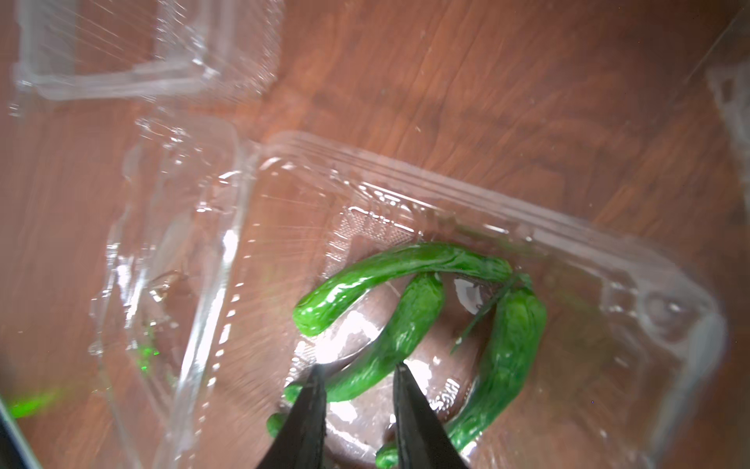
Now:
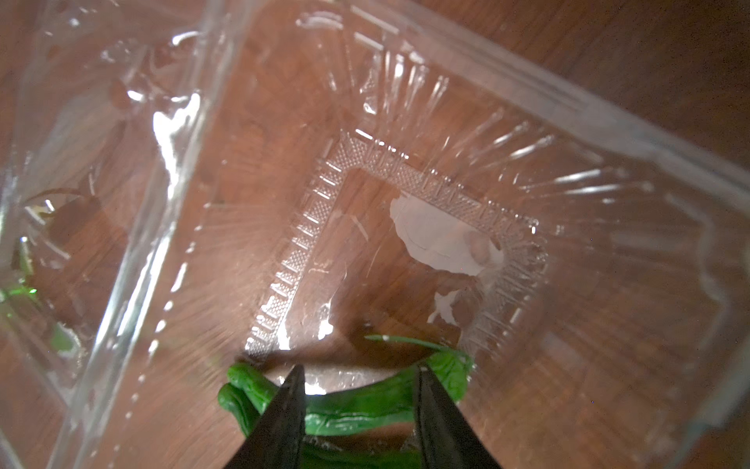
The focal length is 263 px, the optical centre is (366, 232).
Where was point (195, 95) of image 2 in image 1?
[234, 210]
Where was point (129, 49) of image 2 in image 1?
[203, 189]
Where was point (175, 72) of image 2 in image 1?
[224, 197]
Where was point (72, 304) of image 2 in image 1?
[173, 348]
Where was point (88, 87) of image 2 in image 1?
[184, 214]
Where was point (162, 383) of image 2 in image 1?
[220, 405]
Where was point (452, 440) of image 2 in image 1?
on the gripper
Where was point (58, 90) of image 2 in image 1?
[171, 219]
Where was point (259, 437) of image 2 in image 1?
on the gripper
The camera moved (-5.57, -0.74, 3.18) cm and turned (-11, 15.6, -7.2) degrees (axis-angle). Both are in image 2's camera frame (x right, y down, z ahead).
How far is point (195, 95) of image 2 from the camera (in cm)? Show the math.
Match in image 1: (234, 210)
Lens distortion: small, but non-square pixels can throw off triangulation
Depth ≈ 10.4 cm
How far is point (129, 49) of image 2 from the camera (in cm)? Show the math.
Match in image 1: (203, 189)
Lens distortion: small, but non-square pixels can throw off triangulation
Depth ≈ 10.3 cm
